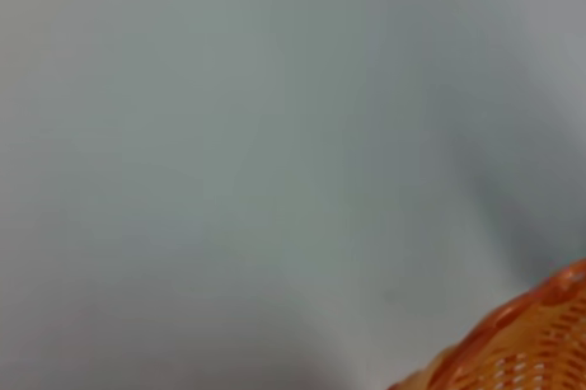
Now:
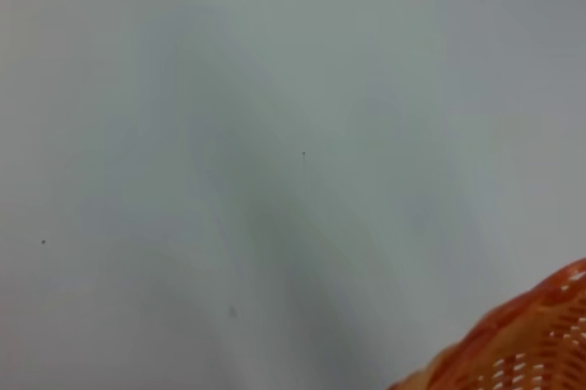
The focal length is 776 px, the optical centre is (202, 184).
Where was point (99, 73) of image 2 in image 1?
[259, 59]
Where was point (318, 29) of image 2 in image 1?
[478, 10]
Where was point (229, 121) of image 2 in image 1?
[386, 103]
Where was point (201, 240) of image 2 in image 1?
[359, 220]
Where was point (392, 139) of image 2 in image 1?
[557, 120]
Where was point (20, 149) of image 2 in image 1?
[188, 131]
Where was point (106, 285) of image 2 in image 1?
[267, 260]
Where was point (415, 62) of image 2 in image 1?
[581, 41]
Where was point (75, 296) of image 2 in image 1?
[239, 270]
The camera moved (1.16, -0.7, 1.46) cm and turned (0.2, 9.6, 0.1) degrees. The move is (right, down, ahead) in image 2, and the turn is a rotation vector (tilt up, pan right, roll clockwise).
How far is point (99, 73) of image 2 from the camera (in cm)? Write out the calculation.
Match in image 1: (259, 59)
Lens distortion: small
With the camera's turn undone = (259, 59) rotated by (-0.2, -9.6, -0.1) degrees = (128, 62)
Parallax in x = 128 − 99 = 29 px
Pixels from centre = 128 − 202 = -74 px
Depth = (focal length × move right − pixels from centre × move ahead) / parallax = (776 × 1.16 − (-74) × 1.46) / 29 = (900.16 − (-108.04)) / 29 = 1008.2 / 29 = 34.8 cm
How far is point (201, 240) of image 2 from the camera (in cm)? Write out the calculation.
Match in image 1: (359, 220)
Lens distortion: small
With the camera's turn undone = (359, 220) rotated by (-0.2, -9.6, -0.1) degrees = (227, 222)
Parallax in x = 227 − 201 = 26 px
Pixels from centre = 227 − 202 = 25 px
Depth = (focal length × move right − pixels from centre × move ahead) / parallax = (776 × 1.16 − 25 × 1.46) / 26 = (900.16 − 36.5) / 26 = 863.66 / 26 = 33.2 cm
